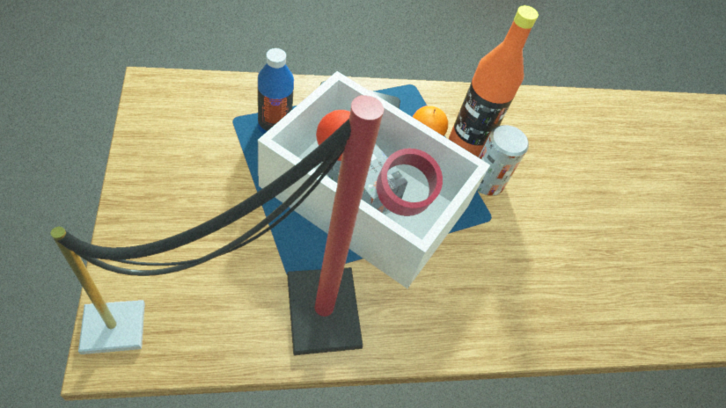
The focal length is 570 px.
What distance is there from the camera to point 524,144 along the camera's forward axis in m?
0.926

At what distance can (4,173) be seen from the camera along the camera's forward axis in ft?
5.711

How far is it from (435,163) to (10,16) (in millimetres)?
1973

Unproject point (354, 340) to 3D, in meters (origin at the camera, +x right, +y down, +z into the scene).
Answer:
(-0.012, 0.195, 0.816)

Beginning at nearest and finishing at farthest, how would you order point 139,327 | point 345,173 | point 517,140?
point 345,173 < point 139,327 < point 517,140

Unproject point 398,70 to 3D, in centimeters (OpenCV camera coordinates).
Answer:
(13.9, -52.4, 223.8)

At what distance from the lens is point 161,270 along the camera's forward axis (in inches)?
26.50

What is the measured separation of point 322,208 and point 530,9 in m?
0.428

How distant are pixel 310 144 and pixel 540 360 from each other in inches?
20.40

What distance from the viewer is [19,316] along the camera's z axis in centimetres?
151.5

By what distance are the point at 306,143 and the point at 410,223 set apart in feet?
0.748

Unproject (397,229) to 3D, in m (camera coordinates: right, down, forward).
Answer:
(0.048, 0.035, 0.804)

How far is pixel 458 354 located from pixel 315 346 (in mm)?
213

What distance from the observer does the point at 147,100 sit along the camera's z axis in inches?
40.24

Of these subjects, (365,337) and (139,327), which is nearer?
(139,327)

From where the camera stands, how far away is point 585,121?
3.789ft

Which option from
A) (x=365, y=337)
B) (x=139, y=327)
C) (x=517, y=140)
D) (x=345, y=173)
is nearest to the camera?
(x=345, y=173)

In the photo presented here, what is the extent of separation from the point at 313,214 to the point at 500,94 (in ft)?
1.170

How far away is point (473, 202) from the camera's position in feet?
3.279

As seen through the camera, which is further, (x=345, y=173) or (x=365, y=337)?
(x=365, y=337)

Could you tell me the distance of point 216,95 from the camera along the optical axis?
1052 mm

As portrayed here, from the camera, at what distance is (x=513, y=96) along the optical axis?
93.2 cm
